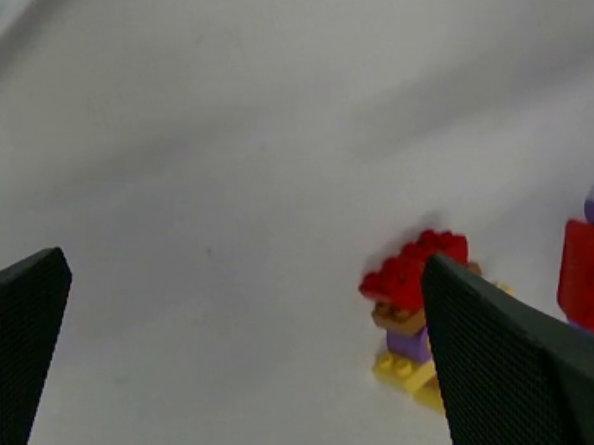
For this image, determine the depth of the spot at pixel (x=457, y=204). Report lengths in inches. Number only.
16.3
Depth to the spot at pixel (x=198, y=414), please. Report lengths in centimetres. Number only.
33.5
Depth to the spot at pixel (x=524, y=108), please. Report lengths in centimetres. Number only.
43.9
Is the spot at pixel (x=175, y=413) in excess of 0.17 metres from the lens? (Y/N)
Y.
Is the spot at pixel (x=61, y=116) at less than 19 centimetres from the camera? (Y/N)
N.
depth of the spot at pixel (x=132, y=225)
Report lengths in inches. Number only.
12.3
